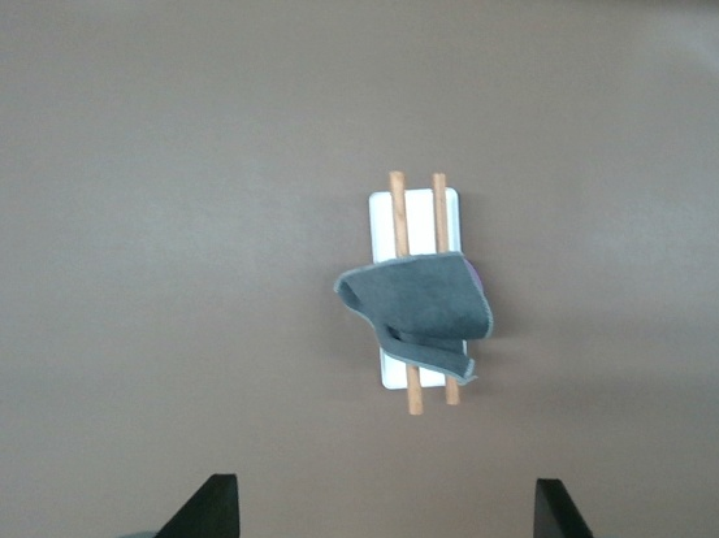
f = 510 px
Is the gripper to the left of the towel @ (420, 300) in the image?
Yes.
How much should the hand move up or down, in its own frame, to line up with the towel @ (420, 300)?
It's 4.9 cm up in the gripper's frame.
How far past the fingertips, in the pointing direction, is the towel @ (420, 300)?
Still 33.9 cm.
